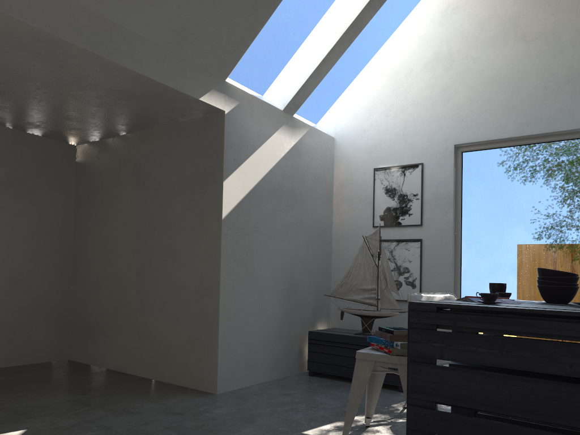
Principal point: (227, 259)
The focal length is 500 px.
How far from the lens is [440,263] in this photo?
4440mm

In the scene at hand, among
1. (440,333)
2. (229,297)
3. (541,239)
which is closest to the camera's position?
(440,333)

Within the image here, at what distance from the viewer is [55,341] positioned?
4765 millimetres

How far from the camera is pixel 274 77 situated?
1280cm

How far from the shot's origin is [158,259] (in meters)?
4.13

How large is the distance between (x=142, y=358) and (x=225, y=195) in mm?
1579

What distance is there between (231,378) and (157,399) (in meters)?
0.63

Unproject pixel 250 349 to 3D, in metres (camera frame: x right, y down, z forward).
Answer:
(0.16, 0.73, 4.00)

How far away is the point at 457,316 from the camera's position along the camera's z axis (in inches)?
85.0

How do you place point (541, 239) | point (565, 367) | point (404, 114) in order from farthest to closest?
point (404, 114) > point (541, 239) > point (565, 367)

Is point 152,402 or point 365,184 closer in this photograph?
point 152,402

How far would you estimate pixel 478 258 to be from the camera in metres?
4.33

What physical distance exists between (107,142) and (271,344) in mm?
2381

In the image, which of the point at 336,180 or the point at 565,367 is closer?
the point at 565,367

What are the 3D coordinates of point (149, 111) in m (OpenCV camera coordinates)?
(-0.60, -1.14, 3.81)

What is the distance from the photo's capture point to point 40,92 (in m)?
3.50

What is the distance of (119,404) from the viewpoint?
3.30 metres

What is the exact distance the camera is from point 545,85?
13.1ft

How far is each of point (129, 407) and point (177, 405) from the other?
317 millimetres

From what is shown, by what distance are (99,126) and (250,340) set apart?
2219 millimetres

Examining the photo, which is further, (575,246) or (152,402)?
(575,246)

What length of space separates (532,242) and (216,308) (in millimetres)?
2674

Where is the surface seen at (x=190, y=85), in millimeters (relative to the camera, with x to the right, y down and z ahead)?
(-253, -1212, 3453)
